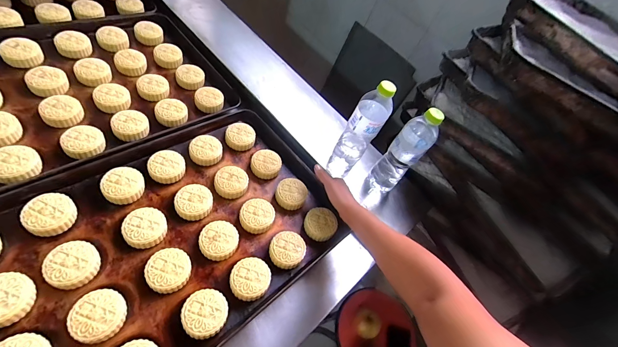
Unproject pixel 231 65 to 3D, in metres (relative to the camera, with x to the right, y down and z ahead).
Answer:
(-0.210, -0.291, 0.783)

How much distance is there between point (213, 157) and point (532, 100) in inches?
25.44

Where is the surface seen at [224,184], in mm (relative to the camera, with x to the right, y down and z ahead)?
(-171, 22, 587)

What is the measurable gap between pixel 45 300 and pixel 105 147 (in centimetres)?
28.1

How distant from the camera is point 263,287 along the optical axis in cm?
49.0

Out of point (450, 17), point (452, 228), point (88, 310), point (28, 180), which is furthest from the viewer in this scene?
point (450, 17)

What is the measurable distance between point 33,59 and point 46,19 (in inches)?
5.96

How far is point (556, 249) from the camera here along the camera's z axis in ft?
2.582

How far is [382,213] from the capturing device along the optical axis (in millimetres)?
670

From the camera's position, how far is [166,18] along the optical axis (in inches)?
31.91

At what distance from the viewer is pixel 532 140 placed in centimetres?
63.0

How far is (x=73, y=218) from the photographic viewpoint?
1.592 ft

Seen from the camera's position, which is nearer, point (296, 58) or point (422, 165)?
point (422, 165)

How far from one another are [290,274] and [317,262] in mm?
70

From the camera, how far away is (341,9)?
1274 millimetres

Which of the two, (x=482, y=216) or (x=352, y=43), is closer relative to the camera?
(x=482, y=216)

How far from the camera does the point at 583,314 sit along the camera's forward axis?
2.831 ft

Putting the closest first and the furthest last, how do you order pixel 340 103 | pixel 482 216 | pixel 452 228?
pixel 482 216, pixel 452 228, pixel 340 103

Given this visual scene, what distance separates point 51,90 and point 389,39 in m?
1.118

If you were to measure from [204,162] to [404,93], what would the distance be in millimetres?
929

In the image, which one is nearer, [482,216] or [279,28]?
[482,216]

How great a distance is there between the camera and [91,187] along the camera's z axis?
530 millimetres

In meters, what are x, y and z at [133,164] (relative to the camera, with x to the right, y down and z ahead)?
(-0.339, -0.018, 0.562)
